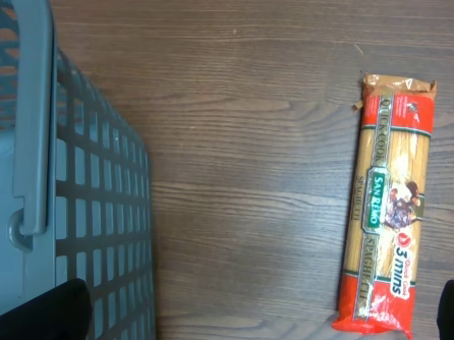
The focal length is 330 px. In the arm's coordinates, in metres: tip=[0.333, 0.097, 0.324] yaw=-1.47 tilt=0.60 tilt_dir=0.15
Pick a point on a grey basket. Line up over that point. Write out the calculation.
Grey basket: pixel (42, 166)
Where the gripper would land: (268, 244)
Offset right in the picture ~ -0.112 m
Offset up in the picture ~ 0.049 m
Picture right, in the arm's axes = (cos(yaw), sin(yaw)) = (cos(-1.47), sin(-1.47)) = (0.101, -0.995)
Picture up, in the arm's axes = (-sin(yaw), cos(yaw)) = (0.995, 0.101)
Move = offset right * picture right + offset up * picture up = -0.112 * (0.101, -0.995) + 0.049 * (0.995, 0.101) = (0.037, 0.116) m
Goal = tip + move = (0.333, 0.097) + (0.037, 0.116) = (0.370, 0.213) m
Distance to move = sqrt(0.037**2 + 0.116**2) = 0.122 m
Already lined up (within 0.02 m)? 0.122 >= 0.02, so no
